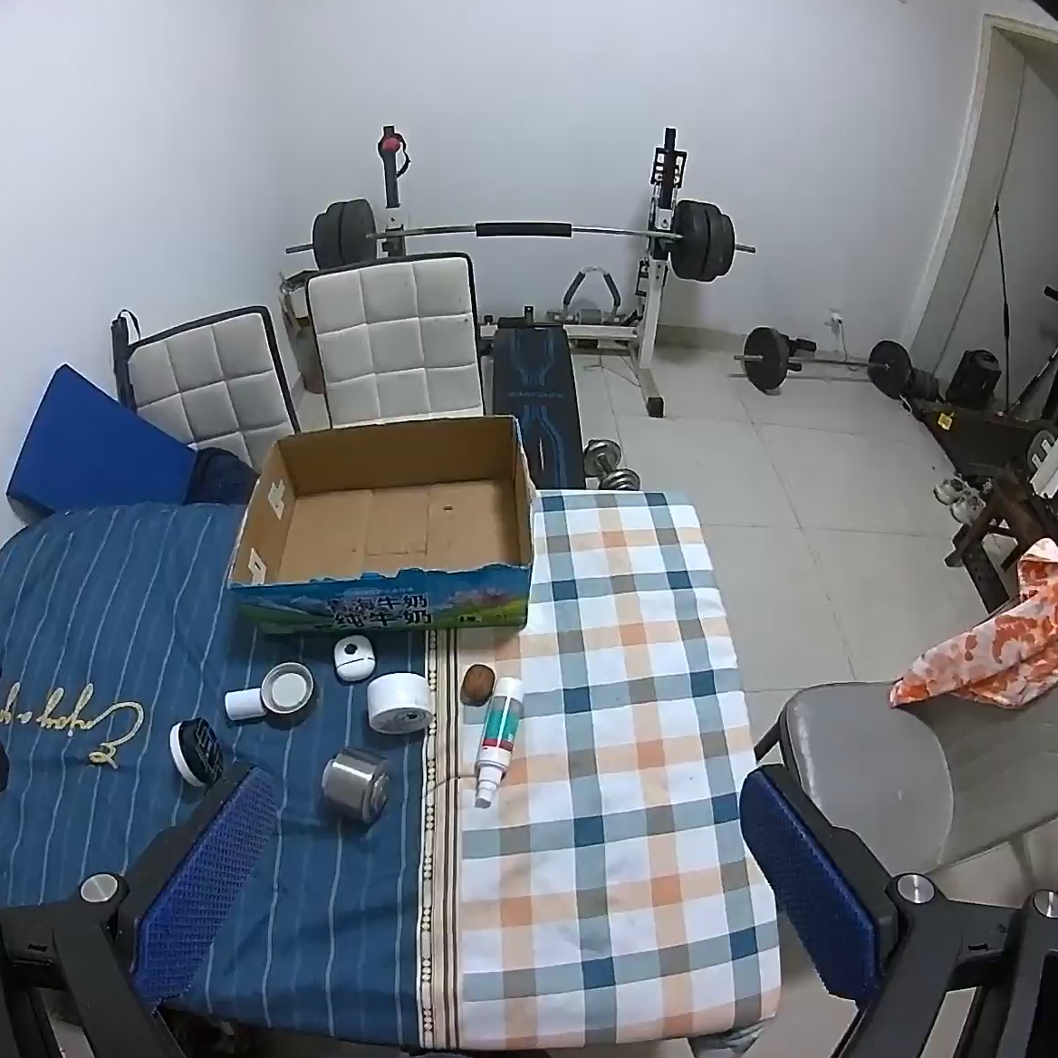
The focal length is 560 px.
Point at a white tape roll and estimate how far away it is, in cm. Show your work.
Position in the image: (399, 701)
Edge pixels: (366, 705), (432, 703)
Apparent size = √((432 - 366)² + (705 - 703)²) = 66 px
Physical size ≈ 7.0 cm
Depth = focal length · physical size / apparent size = 560 · 7.0 / 66 = 59.4 cm
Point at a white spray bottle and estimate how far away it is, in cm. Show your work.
Position in the image: (496, 734)
Edge pixels: (483, 808), (512, 677)
Apparent size = √((512 - 483)² + (808 - 677)²) = 134 px
Physical size ≈ 14.6 cm
Depth = focal length · physical size / apparent size = 560 · 14.6 / 134 = 61.0 cm
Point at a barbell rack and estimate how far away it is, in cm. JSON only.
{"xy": [526, 229], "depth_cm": 166.9}
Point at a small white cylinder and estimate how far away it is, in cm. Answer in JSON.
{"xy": [246, 703], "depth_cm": 58.5}
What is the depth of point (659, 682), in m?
0.619
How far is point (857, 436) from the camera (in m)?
2.097
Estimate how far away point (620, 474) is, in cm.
171.6
